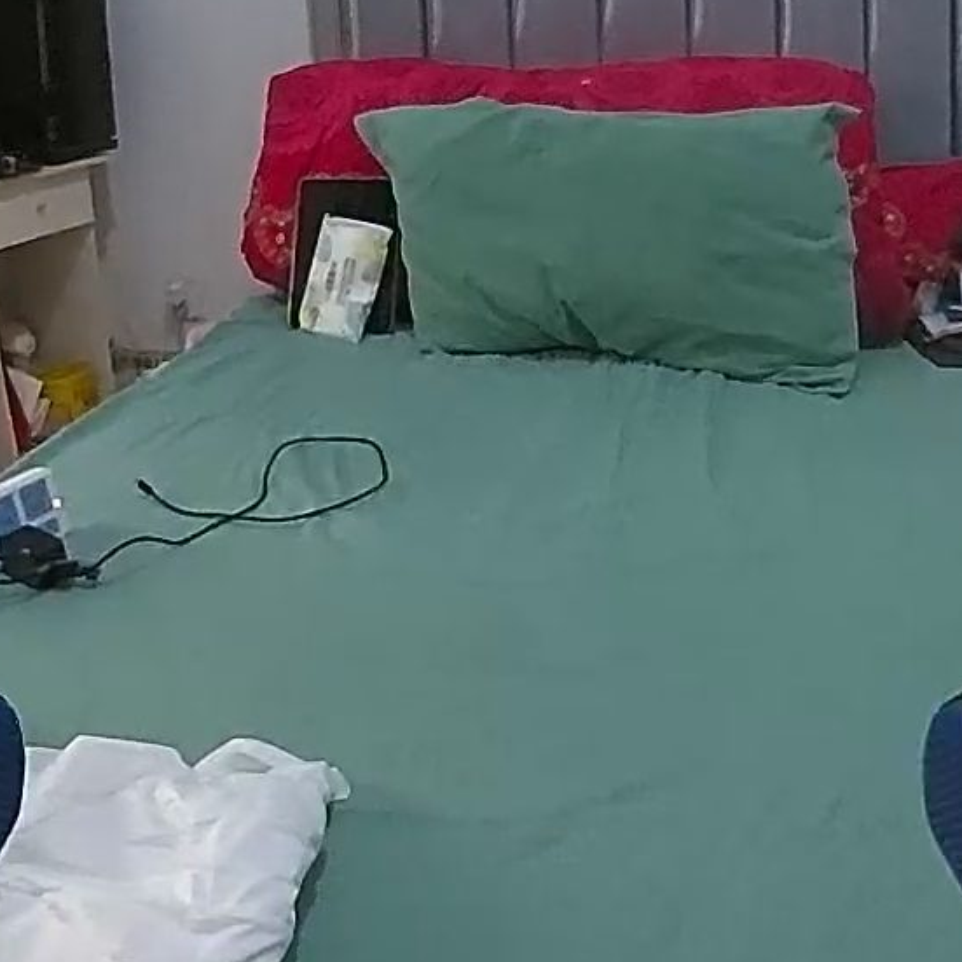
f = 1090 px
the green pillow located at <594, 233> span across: 315 millimetres
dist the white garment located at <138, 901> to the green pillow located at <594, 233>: 1047 millimetres
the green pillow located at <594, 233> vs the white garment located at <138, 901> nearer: the white garment
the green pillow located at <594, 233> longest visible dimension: 609 millimetres
